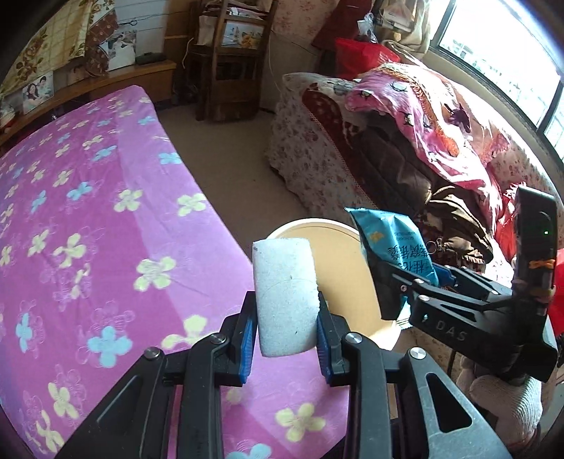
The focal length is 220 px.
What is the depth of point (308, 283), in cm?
10.2
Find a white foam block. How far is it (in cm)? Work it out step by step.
Pixel: (282, 263)
Edges: (256, 299), (317, 294)
Size in pixels = √((317 − 256)² + (299 − 294)²) = 61 px
Real size ≈ 2.9 cm
Distance = focal length × real size ÷ size in pixels = 220 × 2.9 ÷ 61 = 10.5 cm
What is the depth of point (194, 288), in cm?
17.5
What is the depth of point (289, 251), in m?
0.106
